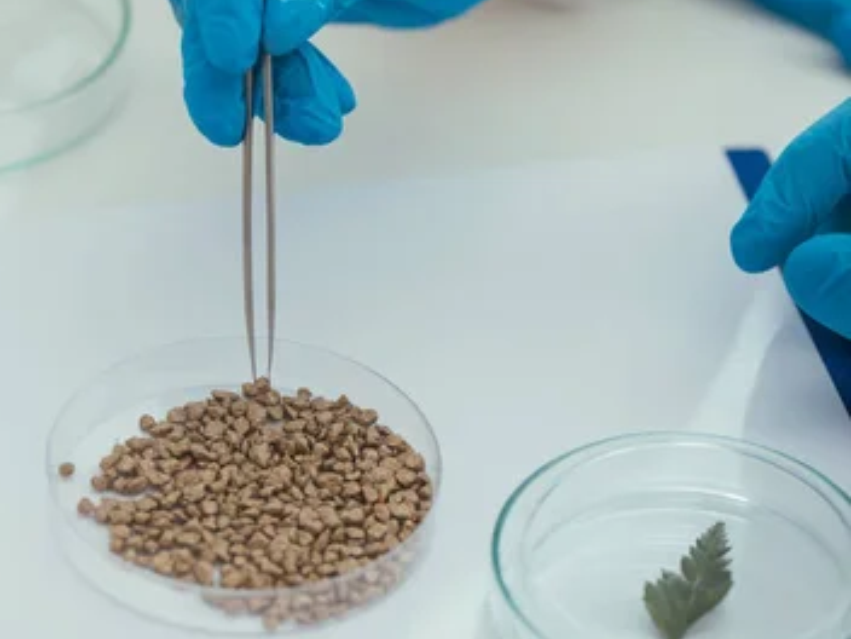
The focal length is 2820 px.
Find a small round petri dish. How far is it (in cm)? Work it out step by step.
Location: (187, 386)
Opposite edges: (47, 453), (433, 511)
Apparent span = √((433 - 47)² + (511 - 453)²) = 390 px
Actual span ≈ 8.9 cm
Depth = focal length × actual span / apparent span = 2820 × 8.9 / 390 = 64.4 cm
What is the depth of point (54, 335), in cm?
66.9
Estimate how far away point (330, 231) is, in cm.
71.3
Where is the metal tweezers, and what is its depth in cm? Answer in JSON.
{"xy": [267, 114], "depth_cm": 65.1}
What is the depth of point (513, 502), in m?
0.618
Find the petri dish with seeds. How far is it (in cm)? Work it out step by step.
Location: (245, 487)
Opposite edges: (51, 478), (433, 497)
Apparent span = √((433 - 51)² + (497 - 478)²) = 382 px
Actual span ≈ 8.5 cm
Depth = focal length × actual span / apparent span = 2820 × 8.5 / 382 = 62.7 cm
